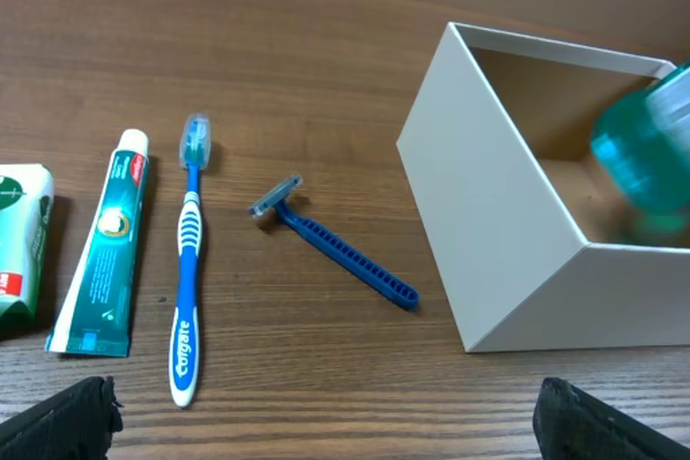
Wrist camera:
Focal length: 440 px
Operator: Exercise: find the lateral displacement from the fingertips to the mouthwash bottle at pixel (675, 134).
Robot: right: 20.7 centimetres
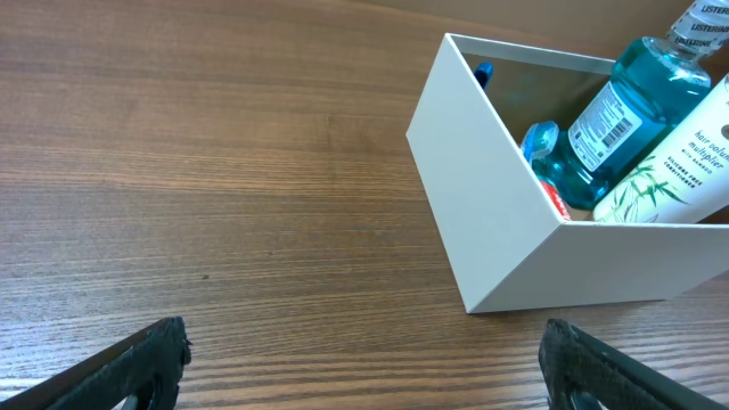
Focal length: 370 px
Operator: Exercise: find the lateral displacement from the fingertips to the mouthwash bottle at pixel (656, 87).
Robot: right: 21.0 centimetres
